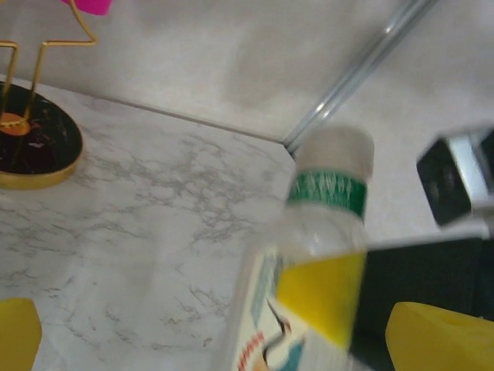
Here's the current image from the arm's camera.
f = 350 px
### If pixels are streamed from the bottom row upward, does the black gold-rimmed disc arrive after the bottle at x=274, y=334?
Yes.

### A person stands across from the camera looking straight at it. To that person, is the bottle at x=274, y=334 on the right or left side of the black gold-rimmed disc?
Left.

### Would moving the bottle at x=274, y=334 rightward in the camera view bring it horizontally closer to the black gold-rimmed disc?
No.

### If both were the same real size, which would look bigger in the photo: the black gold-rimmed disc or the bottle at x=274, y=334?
The bottle.

